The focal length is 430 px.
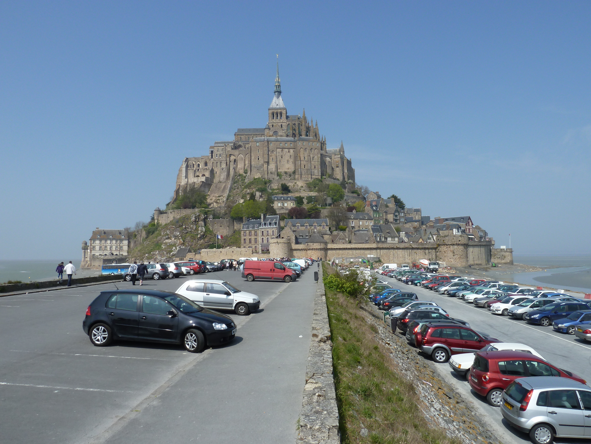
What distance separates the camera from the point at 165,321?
9.13 m

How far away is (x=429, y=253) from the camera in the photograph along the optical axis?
76938 mm

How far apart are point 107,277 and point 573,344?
24.7 m

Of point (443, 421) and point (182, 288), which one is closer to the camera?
point (443, 421)

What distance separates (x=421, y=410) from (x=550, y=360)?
9.14 metres

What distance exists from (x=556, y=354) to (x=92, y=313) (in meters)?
16.2

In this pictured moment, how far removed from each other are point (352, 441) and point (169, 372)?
3666 mm

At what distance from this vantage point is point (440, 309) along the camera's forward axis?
68.4 feet

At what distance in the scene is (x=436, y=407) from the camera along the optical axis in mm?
10273

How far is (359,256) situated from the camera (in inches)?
2995

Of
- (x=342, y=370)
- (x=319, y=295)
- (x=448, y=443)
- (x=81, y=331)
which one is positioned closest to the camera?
(x=448, y=443)

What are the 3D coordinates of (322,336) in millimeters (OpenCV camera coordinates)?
(610, 2542, 9531)

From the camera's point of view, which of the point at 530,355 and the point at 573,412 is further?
the point at 530,355

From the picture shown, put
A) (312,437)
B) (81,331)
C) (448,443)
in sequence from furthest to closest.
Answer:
1. (81,331)
2. (448,443)
3. (312,437)

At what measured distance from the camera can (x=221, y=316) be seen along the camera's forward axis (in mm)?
10062

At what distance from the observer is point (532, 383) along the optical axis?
956 cm

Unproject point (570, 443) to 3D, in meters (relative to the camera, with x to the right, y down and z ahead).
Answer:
(5.92, 4.76, 9.23)

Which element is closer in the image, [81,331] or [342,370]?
[342,370]

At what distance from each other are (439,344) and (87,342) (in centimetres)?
1122

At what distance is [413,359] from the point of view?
14.4 metres

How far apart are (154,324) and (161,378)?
193cm

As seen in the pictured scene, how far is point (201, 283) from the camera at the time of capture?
578 inches

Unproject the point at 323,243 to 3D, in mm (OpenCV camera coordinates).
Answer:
(4829, 3845, 75000)
